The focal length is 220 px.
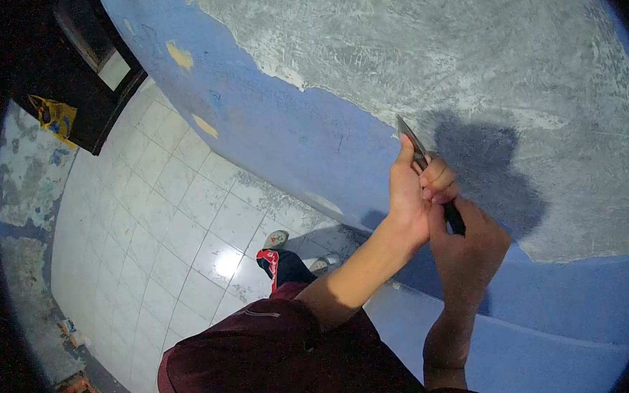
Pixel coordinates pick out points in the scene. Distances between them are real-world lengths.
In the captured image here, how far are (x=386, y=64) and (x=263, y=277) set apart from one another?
4.591 ft

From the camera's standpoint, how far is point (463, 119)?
0.653 feet

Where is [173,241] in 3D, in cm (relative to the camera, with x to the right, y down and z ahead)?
(-104.5, 32.2, 135.6)

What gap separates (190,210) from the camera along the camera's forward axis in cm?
140.9

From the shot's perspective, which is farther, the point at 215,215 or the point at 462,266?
the point at 215,215

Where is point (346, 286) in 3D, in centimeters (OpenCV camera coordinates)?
(4.2, 12.6, 28.5)

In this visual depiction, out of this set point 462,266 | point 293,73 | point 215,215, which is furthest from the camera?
point 215,215

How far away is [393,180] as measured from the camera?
244mm

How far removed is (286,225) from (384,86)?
4.272 ft

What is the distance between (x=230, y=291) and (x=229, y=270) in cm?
14.6

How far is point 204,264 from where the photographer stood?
4.398 feet

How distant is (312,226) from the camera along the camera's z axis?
148.5 centimetres

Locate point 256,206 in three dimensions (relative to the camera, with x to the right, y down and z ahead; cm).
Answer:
(-39.6, 6.6, 145.3)

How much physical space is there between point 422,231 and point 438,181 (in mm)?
59

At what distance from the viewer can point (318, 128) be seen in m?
0.418

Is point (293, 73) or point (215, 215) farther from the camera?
point (215, 215)

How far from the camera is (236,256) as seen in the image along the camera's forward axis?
1.376m

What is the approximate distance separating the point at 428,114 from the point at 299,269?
2.207ft

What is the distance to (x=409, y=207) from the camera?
8.85 inches

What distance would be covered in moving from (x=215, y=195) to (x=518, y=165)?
5.203 feet

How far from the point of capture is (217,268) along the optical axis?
133.7 cm

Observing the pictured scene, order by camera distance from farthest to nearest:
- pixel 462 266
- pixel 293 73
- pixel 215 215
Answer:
1. pixel 215 215
2. pixel 293 73
3. pixel 462 266
